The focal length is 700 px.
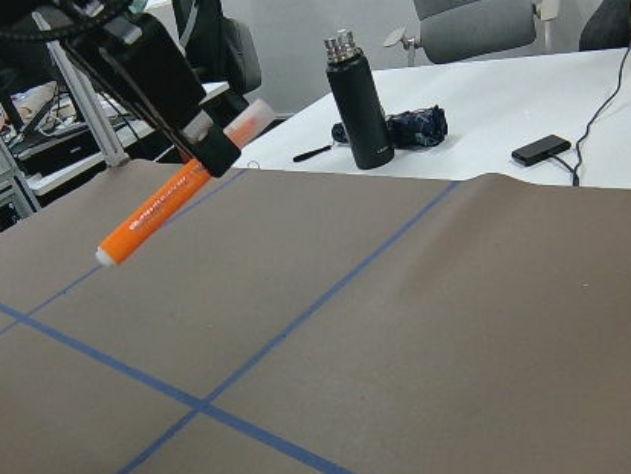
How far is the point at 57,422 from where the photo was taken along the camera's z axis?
0.652 meters

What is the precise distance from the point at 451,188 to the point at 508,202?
0.088 meters

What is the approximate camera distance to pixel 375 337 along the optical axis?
0.603 m

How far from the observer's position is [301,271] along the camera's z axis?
75.2cm

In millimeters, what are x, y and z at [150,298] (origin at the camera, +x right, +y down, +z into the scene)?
(-191, 72, 817)

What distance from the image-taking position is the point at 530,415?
46.6 centimetres

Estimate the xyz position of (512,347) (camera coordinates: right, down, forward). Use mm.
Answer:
(150, 84, 531)

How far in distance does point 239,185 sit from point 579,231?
0.549 m

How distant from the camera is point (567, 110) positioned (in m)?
1.155

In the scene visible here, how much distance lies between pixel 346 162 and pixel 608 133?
1.472 feet

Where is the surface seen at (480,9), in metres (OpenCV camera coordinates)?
(0.570, -0.782, 2.459)

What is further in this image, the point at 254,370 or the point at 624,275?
the point at 254,370

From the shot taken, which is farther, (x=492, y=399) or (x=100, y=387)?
(x=100, y=387)

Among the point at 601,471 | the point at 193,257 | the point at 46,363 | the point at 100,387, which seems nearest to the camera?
the point at 601,471

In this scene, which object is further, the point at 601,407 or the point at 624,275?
the point at 624,275

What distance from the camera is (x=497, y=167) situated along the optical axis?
1.063 metres

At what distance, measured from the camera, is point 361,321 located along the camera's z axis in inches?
24.81

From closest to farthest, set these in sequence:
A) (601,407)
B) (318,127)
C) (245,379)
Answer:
1. (601,407)
2. (245,379)
3. (318,127)

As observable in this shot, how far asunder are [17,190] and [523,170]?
134.0 centimetres

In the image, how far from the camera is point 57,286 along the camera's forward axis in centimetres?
94.6

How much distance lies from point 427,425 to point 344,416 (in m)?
0.068

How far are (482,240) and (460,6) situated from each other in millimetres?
2044

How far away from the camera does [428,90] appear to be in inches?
58.85
